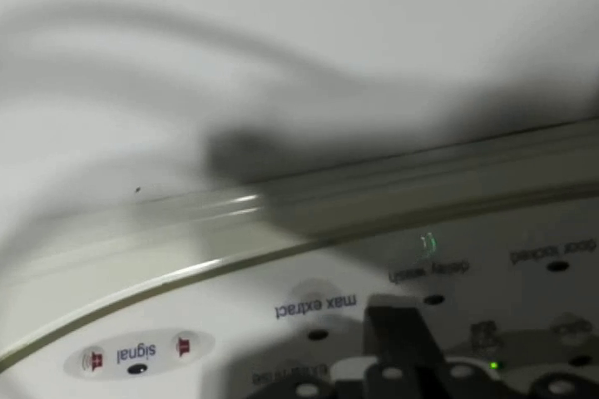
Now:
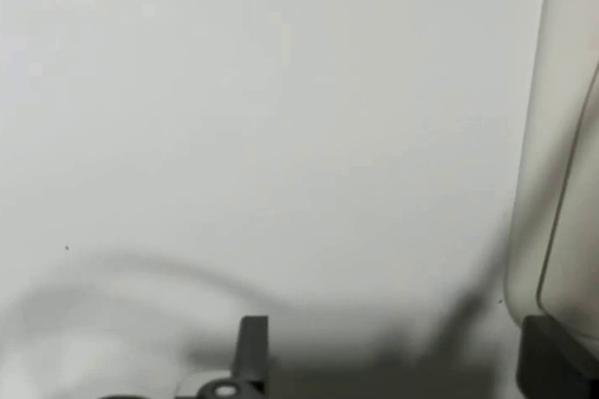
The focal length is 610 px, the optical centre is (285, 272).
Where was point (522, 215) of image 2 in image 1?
out of view
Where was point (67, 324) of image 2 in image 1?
out of view
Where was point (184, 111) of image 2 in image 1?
out of view
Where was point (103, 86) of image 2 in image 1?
out of view
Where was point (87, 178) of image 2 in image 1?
out of view
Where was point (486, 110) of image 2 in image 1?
out of view
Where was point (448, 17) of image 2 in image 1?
out of view
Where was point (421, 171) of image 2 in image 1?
out of view
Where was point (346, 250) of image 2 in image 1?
out of view
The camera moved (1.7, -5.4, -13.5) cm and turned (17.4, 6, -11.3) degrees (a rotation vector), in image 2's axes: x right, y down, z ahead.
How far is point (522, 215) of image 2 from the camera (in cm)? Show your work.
Match in image 1: out of view, so can't triangulate
Depth by eye ≈ 29.2 cm
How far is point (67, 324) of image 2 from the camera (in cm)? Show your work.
Match in image 1: out of view, so can't triangulate
Depth by eye ≈ 31.7 cm
